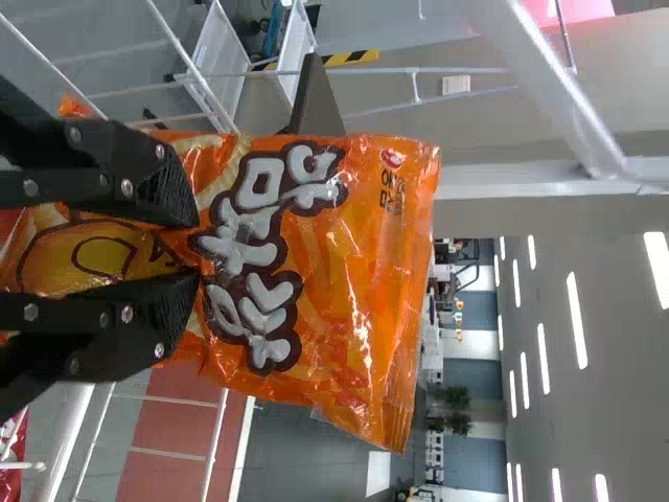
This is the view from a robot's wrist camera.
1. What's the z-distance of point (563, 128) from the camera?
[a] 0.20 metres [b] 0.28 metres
[a]
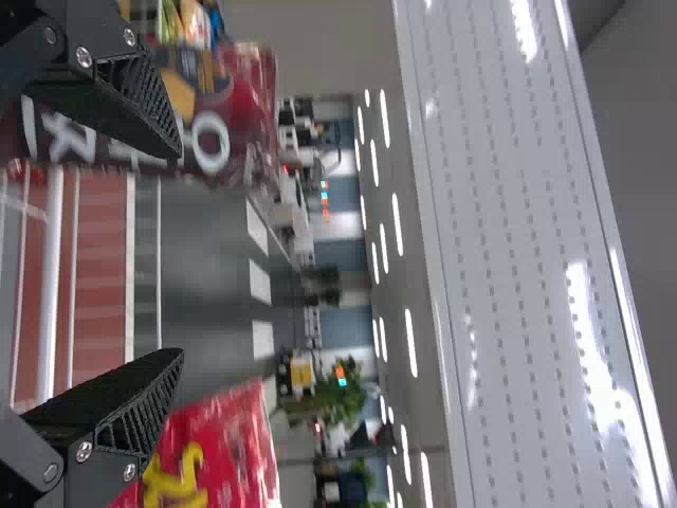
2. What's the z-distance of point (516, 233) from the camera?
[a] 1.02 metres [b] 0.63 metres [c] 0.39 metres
[c]
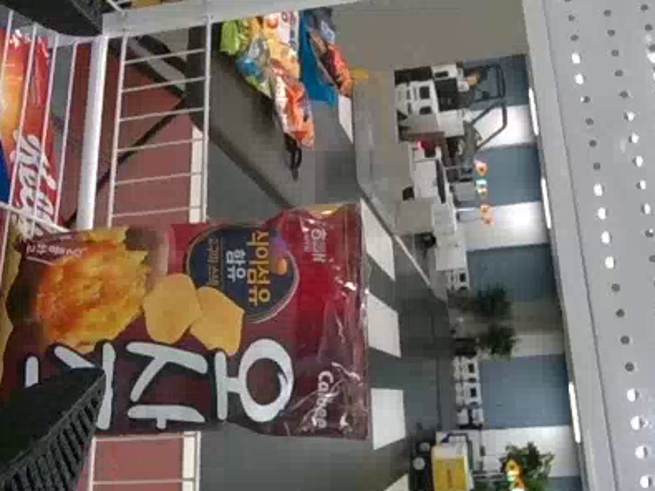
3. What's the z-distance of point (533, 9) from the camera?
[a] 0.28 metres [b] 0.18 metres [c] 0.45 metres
[c]
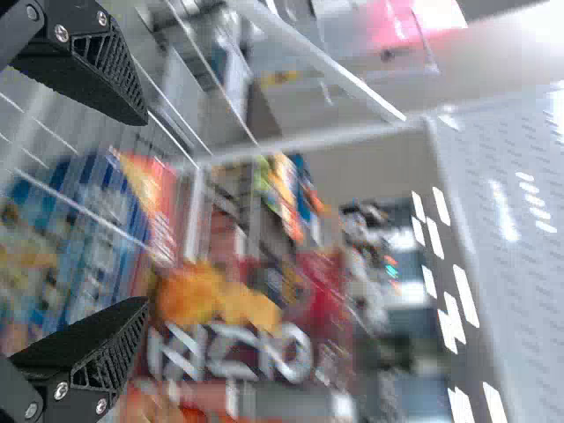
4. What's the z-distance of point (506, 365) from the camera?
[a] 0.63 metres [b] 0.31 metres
[b]
